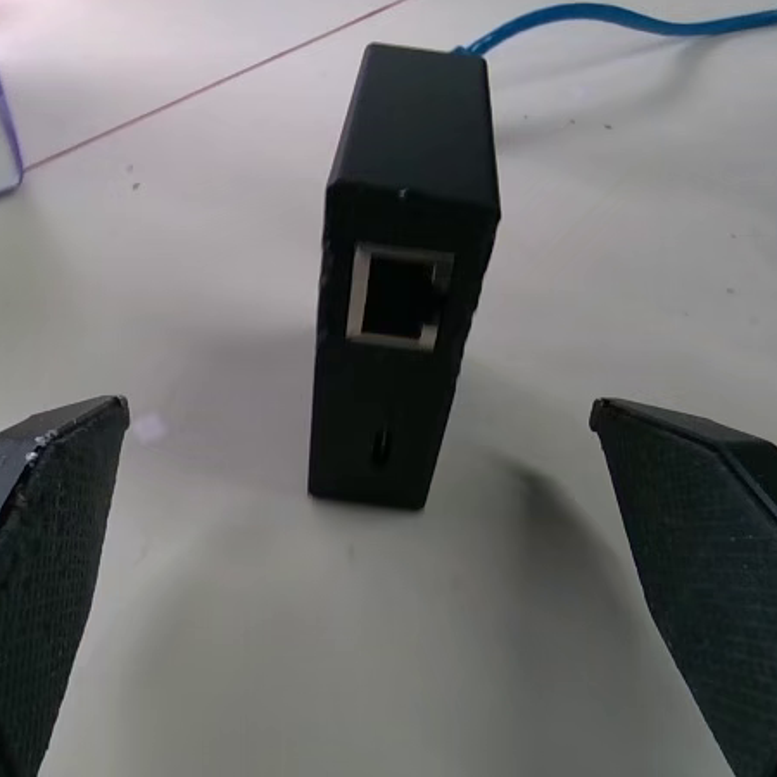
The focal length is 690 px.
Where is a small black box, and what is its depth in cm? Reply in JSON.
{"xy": [411, 194], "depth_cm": 7.8}
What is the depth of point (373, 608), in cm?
10.0
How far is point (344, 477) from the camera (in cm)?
10.6
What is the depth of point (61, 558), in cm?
7.5
